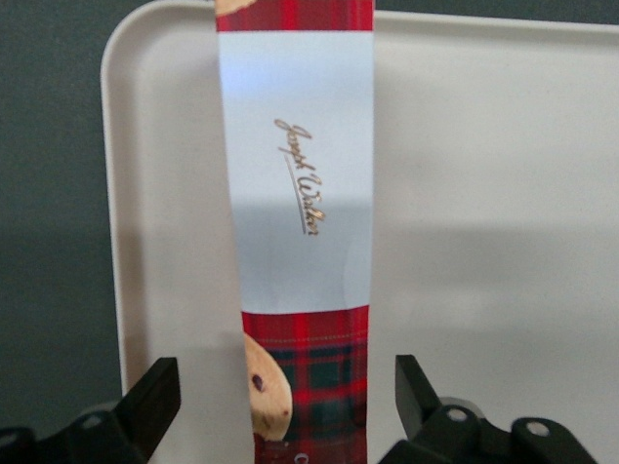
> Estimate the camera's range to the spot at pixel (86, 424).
approx. 102 mm
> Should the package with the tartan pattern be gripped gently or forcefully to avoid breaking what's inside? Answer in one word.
Gently
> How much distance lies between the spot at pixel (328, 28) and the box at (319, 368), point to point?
approx. 105 mm
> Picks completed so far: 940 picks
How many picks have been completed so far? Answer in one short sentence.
So far, 940 picks have been completed.
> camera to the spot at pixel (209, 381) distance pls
approx. 206 mm
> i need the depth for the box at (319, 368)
approx. 128 mm
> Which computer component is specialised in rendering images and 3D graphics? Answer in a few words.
The graphics processing unit (GPU)
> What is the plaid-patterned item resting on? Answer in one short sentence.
It is resting on an off-white tray with rounded corners.
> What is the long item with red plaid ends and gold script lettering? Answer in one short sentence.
It is a package that appears to be for cookies or biscuits.
